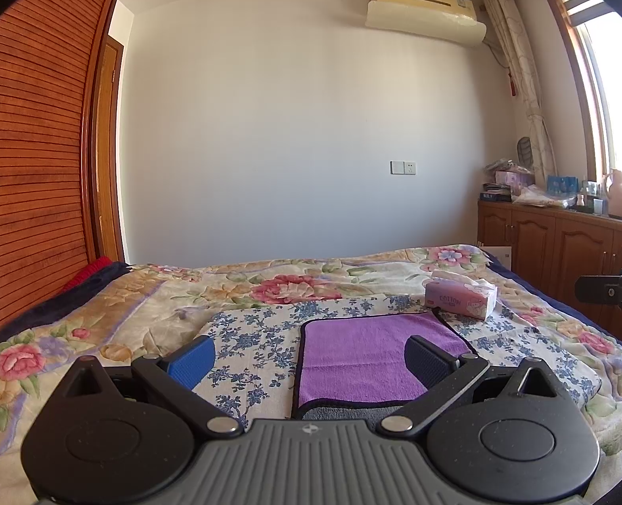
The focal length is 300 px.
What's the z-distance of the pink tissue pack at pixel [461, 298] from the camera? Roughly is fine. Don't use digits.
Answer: Fifty-six centimetres
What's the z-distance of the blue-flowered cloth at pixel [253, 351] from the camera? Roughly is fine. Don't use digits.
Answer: Forty-seven centimetres
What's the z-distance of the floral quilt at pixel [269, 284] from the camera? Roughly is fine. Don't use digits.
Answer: Ninety-one centimetres
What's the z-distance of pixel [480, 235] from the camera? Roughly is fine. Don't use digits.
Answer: One hundred eighty-four centimetres
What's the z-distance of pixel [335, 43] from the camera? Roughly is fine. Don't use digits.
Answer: One hundred sixty centimetres
